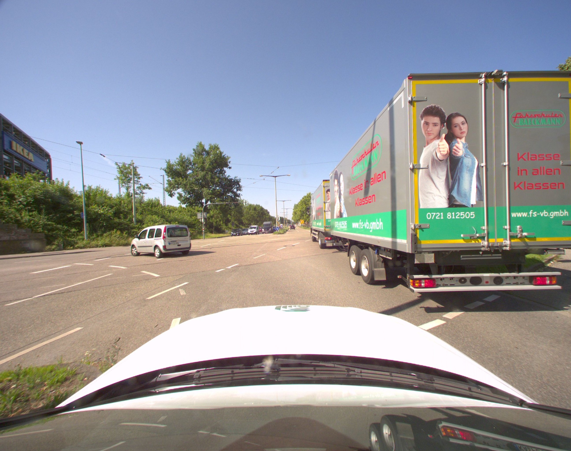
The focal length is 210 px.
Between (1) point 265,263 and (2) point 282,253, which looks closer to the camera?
(1) point 265,263

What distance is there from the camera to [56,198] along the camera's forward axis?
2146 cm

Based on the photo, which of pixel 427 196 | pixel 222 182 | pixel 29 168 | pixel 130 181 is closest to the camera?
pixel 427 196

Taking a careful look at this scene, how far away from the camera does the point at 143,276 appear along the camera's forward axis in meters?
7.53

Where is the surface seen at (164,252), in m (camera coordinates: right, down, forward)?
(-6.55, 1.43, 11.17)

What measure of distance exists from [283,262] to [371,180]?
5.23 metres

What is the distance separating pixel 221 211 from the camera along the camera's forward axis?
45.4 metres

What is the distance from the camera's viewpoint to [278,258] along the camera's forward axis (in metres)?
9.97

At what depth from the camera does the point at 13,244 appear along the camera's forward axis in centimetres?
1778

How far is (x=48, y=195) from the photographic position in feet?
68.1

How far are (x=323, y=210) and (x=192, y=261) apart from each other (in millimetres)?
6800

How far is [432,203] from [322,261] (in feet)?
18.4

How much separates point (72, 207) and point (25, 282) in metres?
22.0

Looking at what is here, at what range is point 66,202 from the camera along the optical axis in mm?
23159

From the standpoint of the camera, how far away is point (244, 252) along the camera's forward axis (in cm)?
1264

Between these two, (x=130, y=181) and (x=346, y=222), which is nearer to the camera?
(x=346, y=222)

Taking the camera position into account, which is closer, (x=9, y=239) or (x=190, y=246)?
(x=190, y=246)

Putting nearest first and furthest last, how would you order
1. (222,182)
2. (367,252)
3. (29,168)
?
(367,252) < (222,182) < (29,168)

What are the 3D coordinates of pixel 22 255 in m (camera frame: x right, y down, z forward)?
(-22.11, 2.60, 17.72)

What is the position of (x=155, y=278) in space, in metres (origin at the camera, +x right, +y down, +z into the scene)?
(-4.43, 1.76, 7.05)

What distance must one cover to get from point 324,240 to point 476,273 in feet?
25.7

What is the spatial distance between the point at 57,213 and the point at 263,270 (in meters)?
26.8

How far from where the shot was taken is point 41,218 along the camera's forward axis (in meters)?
20.0
